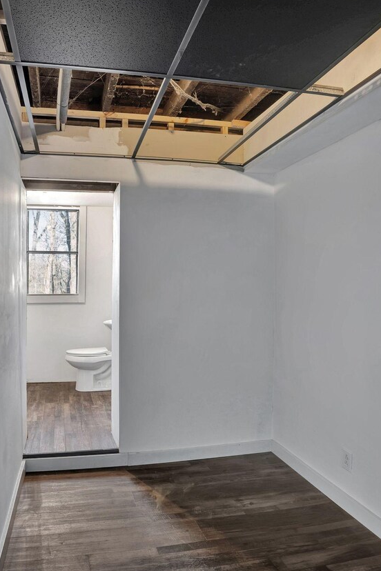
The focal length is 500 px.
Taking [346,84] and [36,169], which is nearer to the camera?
[346,84]

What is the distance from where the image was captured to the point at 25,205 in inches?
151

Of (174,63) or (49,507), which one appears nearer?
(174,63)

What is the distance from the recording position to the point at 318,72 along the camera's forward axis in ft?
7.64

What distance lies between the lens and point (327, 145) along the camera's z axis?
3.31 meters

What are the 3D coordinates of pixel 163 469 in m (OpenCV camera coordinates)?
(-0.19, 1.35, 3.63)

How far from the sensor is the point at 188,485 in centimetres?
335

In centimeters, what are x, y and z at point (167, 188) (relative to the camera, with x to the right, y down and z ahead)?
(-18, -74, 385)

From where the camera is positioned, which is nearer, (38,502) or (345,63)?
(345,63)

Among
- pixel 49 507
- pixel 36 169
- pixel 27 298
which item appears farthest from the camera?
pixel 27 298

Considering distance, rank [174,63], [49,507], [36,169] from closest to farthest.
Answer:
[174,63] → [49,507] → [36,169]

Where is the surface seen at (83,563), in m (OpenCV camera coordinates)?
(-0.52, 1.36, 2.42)

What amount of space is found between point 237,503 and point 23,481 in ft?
4.72

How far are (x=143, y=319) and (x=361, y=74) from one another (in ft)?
7.19

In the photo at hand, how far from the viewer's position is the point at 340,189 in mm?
3161

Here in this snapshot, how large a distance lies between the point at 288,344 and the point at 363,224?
125cm

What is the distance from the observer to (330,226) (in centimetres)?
327

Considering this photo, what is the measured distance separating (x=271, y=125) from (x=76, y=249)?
11.4 feet

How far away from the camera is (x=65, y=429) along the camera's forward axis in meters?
4.19

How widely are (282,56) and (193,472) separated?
2.75 metres

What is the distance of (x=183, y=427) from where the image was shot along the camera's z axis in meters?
3.85

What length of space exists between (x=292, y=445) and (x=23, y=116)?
3108 millimetres

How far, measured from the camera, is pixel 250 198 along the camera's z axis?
4.05 metres
